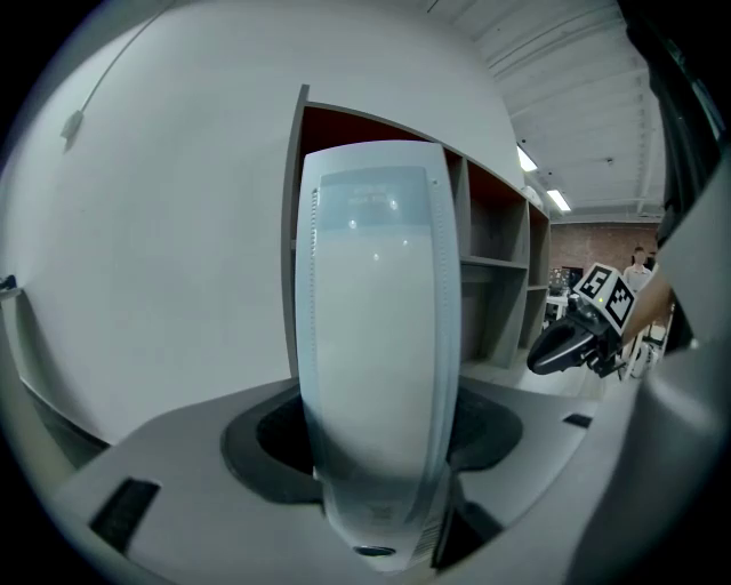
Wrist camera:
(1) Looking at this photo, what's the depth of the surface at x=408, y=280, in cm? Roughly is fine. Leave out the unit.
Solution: 7
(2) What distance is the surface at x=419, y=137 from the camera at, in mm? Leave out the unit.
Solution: 234
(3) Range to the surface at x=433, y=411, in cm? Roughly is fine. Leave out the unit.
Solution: 6
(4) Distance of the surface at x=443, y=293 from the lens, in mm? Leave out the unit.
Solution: 67
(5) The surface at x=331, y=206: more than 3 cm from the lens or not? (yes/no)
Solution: yes
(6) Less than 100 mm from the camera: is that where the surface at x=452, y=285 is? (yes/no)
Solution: yes
